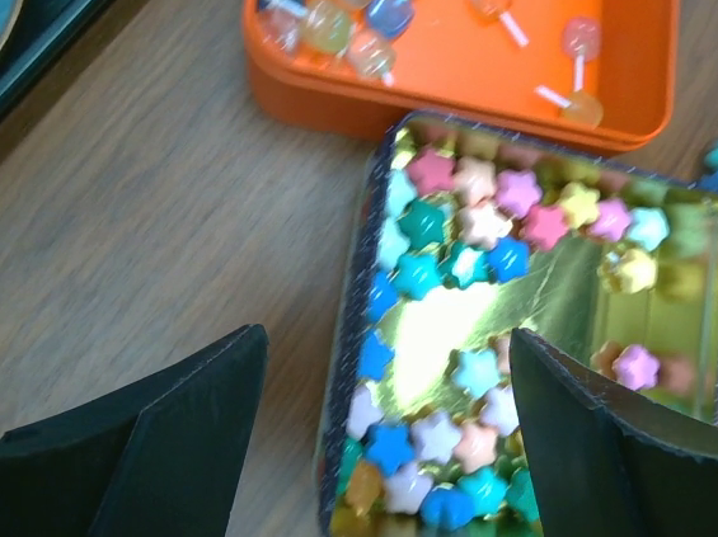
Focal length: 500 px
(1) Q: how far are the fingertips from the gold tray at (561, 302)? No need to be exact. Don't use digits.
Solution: One hundred thirty-nine millimetres
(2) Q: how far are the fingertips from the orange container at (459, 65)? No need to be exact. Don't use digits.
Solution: One hundred sixty-two millimetres
